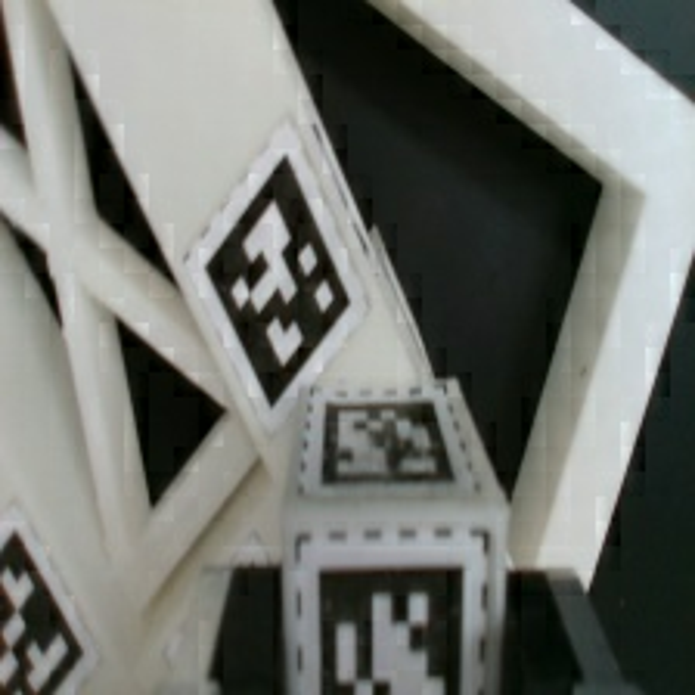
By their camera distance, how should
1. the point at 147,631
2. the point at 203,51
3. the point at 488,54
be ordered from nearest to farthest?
the point at 203,51 < the point at 147,631 < the point at 488,54

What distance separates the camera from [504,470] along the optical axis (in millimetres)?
200

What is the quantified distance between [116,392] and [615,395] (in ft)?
0.498

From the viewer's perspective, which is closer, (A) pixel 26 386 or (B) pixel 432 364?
(A) pixel 26 386

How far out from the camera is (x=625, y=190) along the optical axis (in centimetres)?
16.8

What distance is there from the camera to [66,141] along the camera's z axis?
107 mm

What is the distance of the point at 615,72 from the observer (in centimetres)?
15.3

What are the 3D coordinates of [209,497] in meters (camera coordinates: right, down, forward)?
(-0.033, 0.020, 0.114)

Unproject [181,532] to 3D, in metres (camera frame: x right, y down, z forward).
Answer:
(-0.040, 0.025, 0.115)

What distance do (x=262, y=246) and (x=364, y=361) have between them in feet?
0.081

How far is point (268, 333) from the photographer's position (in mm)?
101

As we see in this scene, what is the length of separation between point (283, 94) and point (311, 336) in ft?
0.090

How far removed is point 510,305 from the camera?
0.192 meters

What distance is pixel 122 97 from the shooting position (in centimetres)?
9.4

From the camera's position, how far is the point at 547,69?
153 millimetres

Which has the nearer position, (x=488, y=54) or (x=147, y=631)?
(x=147, y=631)

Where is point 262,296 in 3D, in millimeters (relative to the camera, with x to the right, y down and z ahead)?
(-18, -5, 100)

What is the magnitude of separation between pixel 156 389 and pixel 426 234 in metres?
0.111

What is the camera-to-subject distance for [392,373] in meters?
0.102

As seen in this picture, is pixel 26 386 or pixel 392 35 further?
pixel 392 35

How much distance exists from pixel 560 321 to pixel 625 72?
5.8cm

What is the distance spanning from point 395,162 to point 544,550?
3.76 inches

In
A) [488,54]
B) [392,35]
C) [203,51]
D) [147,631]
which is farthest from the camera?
[392,35]
